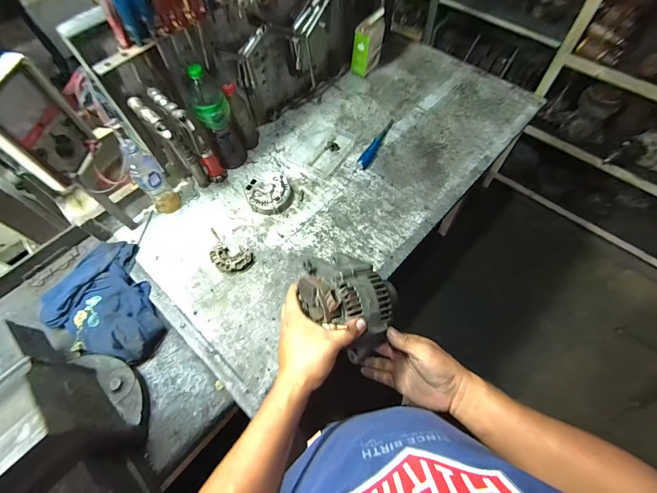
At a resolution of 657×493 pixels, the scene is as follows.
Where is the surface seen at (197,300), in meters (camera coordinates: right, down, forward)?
(-0.293, 0.121, 0.730)

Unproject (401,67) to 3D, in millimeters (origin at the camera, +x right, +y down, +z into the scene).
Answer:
(235, -580, 1058)

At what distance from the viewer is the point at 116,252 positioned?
2.586ft

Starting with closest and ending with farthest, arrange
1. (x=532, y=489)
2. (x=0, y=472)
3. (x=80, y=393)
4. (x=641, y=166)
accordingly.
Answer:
1. (x=532, y=489)
2. (x=0, y=472)
3. (x=80, y=393)
4. (x=641, y=166)

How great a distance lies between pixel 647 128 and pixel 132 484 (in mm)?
2051

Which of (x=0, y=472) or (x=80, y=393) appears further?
(x=80, y=393)

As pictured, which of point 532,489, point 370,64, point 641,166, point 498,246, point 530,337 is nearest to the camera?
point 532,489

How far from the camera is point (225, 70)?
75.1cm

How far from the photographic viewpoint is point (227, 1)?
0.664m

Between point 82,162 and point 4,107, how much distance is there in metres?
0.141

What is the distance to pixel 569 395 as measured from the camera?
1.631 meters

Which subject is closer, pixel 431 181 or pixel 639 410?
pixel 431 181

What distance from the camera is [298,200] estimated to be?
33.11 inches

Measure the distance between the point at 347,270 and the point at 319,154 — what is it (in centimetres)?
50.2

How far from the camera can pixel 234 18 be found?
0.713m

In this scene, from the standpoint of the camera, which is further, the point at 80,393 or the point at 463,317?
the point at 463,317

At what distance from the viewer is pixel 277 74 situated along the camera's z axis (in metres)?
0.905

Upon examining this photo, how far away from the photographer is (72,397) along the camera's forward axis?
0.542 m

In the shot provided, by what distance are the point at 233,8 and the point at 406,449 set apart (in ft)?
2.786

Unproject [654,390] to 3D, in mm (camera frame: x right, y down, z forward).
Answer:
(1428, 633, 1433)

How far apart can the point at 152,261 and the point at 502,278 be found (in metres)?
1.976

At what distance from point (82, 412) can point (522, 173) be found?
6.577 ft

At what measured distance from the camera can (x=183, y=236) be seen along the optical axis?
80.7 centimetres
